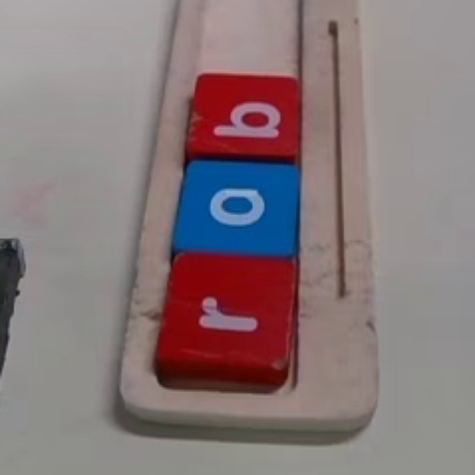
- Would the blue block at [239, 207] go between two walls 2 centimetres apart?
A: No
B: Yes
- A
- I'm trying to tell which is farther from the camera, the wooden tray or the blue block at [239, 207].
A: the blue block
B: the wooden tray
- B
